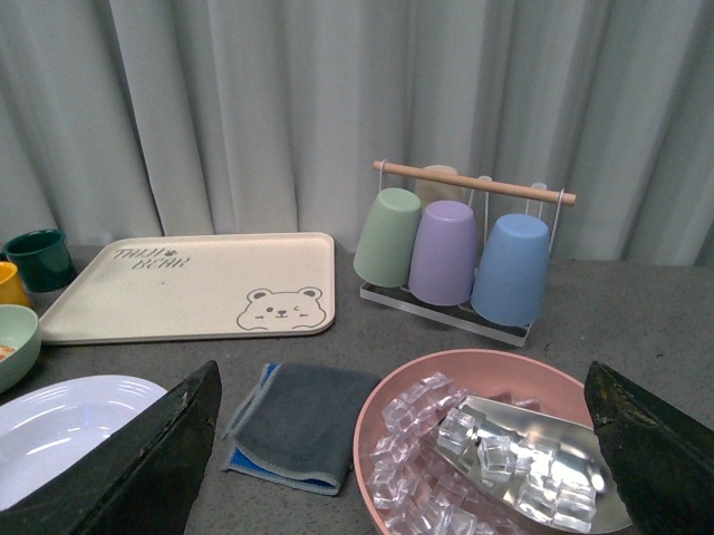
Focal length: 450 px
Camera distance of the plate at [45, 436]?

16.1 in.

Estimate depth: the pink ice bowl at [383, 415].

14.3 in.

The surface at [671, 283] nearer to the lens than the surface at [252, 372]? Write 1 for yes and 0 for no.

0

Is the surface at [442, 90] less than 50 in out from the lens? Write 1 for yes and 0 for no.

1

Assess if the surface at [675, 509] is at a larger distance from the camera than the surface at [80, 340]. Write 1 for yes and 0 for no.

0

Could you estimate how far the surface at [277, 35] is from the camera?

23.5 in.

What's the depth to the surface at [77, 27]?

22.7 in.

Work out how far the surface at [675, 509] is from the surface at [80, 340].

24.0 in.

